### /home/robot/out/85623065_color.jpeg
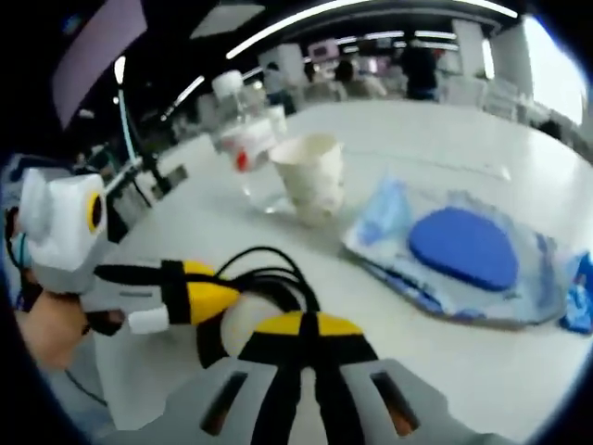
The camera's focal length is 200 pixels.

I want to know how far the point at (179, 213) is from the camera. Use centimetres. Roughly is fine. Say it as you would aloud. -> thirty-four centimetres
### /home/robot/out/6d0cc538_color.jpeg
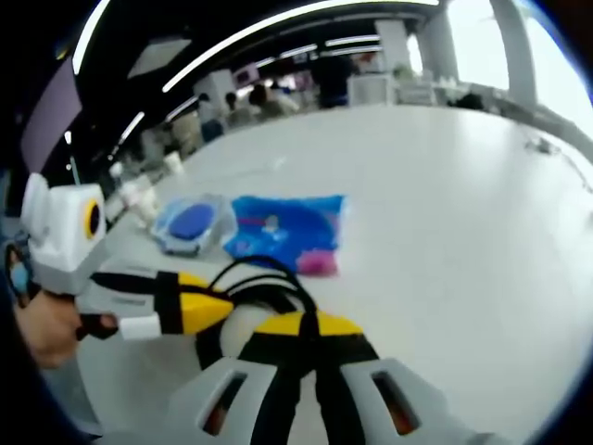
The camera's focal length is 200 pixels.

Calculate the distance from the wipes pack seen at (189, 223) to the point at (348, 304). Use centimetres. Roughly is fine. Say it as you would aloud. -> twenty-seven centimetres
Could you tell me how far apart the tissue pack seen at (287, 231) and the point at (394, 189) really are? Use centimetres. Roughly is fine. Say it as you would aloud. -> fifteen centimetres
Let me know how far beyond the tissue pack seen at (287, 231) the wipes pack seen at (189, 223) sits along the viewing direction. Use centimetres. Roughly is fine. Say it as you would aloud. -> eight centimetres
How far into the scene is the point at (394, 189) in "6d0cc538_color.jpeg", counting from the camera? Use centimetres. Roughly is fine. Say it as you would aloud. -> twenty-three centimetres
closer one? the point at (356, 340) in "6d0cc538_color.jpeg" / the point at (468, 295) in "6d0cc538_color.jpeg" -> the point at (356, 340) in "6d0cc538_color.jpeg"
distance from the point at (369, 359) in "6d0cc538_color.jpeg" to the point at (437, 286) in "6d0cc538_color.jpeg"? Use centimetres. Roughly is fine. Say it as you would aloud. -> eleven centimetres
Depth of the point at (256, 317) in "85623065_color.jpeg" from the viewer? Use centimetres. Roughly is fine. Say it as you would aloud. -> fourteen centimetres
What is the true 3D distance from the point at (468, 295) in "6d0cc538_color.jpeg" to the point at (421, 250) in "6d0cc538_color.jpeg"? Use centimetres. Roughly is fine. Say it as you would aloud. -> six centimetres
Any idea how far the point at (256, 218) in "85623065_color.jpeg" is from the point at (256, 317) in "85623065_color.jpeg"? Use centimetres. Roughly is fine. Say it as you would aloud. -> fourteen centimetres
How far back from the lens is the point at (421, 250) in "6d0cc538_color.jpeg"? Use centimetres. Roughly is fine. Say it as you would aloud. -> sixteen centimetres
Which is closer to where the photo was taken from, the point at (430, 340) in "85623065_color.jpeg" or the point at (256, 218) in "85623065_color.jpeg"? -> the point at (430, 340) in "85623065_color.jpeg"
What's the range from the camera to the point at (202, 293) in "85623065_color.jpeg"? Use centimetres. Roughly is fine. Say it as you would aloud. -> thirteen centimetres
